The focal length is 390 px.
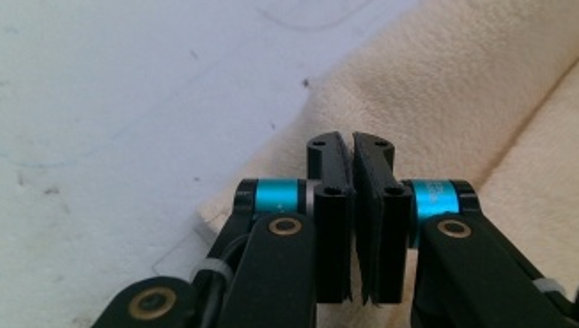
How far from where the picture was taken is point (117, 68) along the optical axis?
0.602ft

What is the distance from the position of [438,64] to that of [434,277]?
0.104 meters

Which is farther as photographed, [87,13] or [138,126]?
[87,13]

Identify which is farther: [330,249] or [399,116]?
[399,116]

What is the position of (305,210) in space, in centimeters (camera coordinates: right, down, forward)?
(0.4, 1.0, 8.5)

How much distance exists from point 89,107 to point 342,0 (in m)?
0.134

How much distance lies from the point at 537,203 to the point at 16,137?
20.7 centimetres

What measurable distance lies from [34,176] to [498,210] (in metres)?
0.178

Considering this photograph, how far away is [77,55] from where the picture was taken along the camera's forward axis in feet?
0.617

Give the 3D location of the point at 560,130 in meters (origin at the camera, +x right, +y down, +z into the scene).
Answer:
(0.110, -0.014, 0.149)

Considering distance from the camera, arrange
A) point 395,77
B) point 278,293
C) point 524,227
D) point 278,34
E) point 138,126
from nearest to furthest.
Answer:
1. point 278,293
2. point 524,227
3. point 395,77
4. point 138,126
5. point 278,34

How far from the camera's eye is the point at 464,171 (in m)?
0.143

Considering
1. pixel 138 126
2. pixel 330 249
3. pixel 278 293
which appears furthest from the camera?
pixel 138 126

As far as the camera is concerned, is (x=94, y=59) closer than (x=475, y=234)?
No

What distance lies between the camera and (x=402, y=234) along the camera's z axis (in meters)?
0.079

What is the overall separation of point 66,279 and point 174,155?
0.191 feet

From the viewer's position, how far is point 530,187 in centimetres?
13.4

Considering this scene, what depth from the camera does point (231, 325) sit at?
0.170 ft

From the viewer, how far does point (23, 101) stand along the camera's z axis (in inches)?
6.96

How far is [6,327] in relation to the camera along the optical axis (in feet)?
0.444

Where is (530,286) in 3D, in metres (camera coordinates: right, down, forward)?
(0.036, 0.018, 0.056)

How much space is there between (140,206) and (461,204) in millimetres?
119

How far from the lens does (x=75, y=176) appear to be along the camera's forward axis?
0.159m
